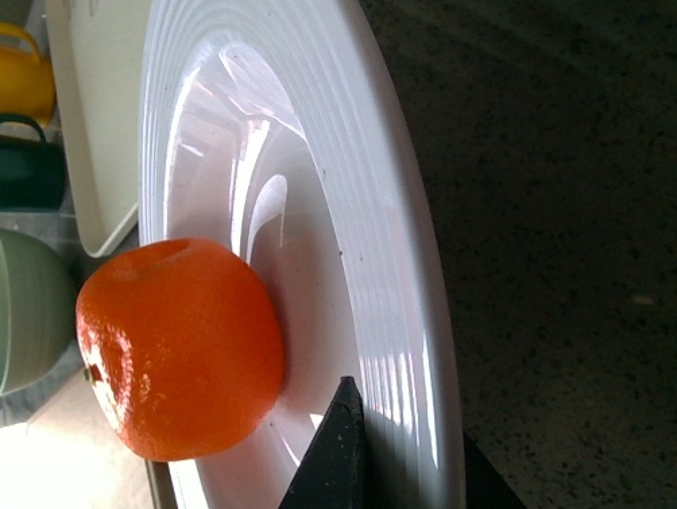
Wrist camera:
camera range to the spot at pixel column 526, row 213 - 14.5cm
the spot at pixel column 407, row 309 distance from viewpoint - 6.3cm
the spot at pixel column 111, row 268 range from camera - 15.6cm
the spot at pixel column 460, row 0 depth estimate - 16.2cm
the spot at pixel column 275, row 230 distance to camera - 16.6cm
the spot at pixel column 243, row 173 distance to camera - 17.6cm
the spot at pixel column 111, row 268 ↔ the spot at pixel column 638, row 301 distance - 14.1cm
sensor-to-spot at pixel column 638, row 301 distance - 12.7cm
